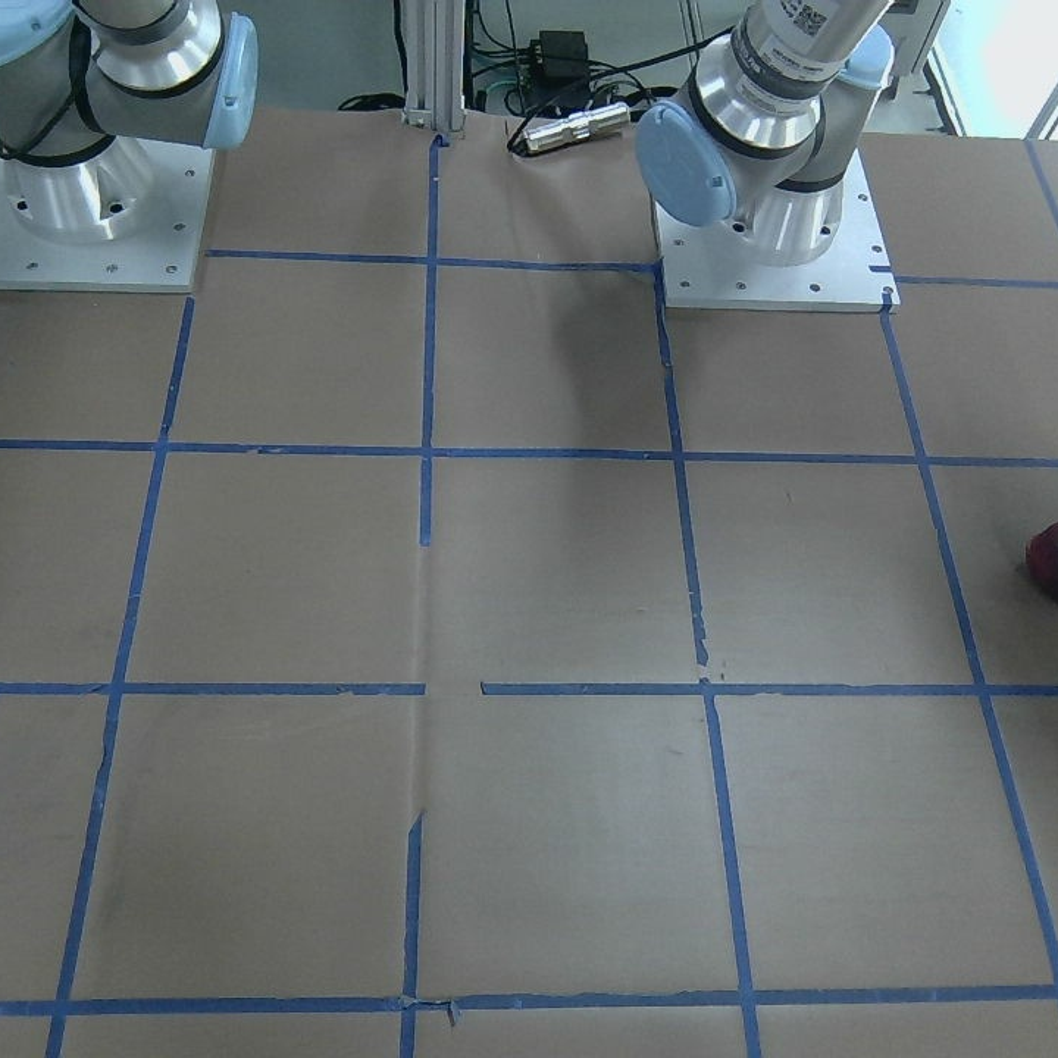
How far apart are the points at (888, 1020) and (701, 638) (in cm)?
32.0
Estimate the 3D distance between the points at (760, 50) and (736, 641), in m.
0.479
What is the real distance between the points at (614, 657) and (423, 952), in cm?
28.1
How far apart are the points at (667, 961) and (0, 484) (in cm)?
70.7
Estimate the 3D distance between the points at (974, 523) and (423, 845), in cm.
58.3
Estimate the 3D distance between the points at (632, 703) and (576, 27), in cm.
200.1
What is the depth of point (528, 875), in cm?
78.2
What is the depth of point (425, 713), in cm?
84.1
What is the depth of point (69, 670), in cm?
84.6
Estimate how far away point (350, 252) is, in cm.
109.6
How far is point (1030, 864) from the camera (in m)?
0.802
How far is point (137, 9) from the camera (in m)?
0.796
